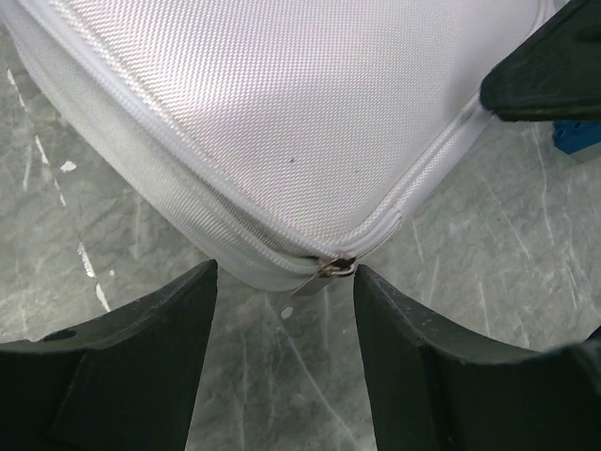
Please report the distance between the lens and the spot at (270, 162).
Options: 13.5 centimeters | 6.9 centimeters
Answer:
13.5 centimeters
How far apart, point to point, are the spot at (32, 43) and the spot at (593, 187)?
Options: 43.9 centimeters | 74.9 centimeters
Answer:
43.9 centimeters
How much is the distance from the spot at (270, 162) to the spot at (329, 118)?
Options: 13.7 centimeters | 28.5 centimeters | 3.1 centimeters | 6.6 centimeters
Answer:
3.1 centimeters
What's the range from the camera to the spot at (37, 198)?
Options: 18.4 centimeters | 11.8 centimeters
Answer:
18.4 centimeters
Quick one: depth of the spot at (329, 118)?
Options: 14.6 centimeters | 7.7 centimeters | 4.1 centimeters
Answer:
14.6 centimeters
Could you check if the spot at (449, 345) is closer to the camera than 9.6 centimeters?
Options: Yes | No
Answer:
Yes
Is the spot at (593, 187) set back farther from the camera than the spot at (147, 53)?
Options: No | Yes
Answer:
Yes
